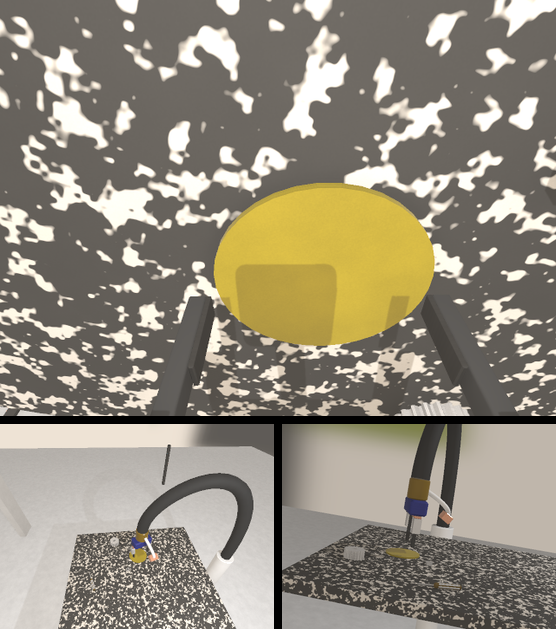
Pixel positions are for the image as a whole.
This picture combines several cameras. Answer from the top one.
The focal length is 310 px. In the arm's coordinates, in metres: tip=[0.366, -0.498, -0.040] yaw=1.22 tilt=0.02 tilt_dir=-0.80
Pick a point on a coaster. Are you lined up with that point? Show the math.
Coaster: pixel (323, 264)
Going straight down, the gripper lands at: (312, 253)
Error right in the picture ≈ 0.005 m
Error up in the picture ≈ -0.006 m
Picture right, in the arm's axes = (cos(yaw), sin(yaw)) = (cos(1.22), sin(1.22)) = (0.344, 0.939)
Picture up, in the arm's axes = (-sin(yaw), cos(yaw)) = (-0.939, 0.344)
Move = error right × picture right + error up × picture up = 0.005 × (0.344, 0.939) + (-0.006) × (-0.939, 0.344) = (0.007, 0.003) m
Target = tip + move = (0.366, -0.498) + (0.007, 0.003) = (0.373, -0.495) m
Distance to move = √(0.007² + 0.003²) = 0.008 m
Lined up (within 0.02 m)? 0.008 < 0.02, so yes
